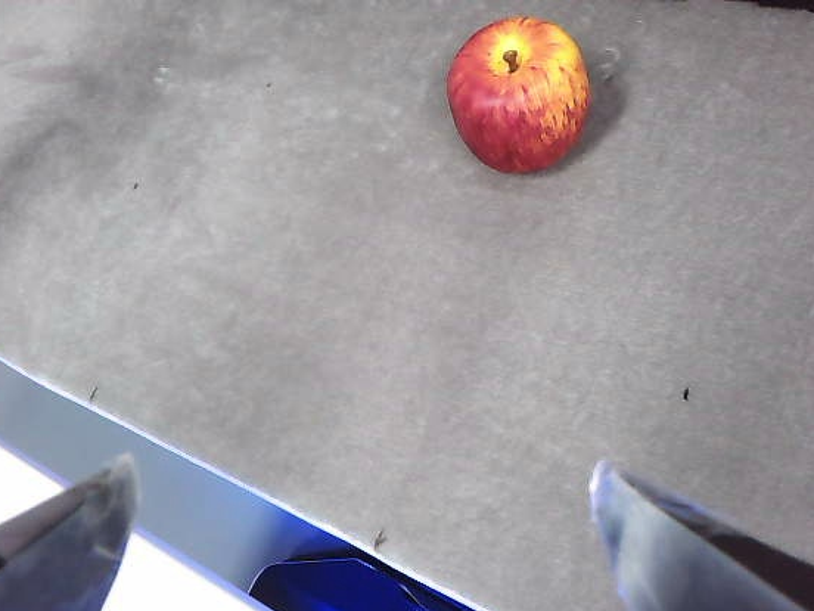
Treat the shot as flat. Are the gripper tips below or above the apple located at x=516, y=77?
The gripper tips appear below the apple located at x=516, y=77 in the shot.
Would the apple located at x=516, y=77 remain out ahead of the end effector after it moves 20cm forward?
yes
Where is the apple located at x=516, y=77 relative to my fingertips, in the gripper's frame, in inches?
Move the gripper 3in right, 3in up and 9in forward.
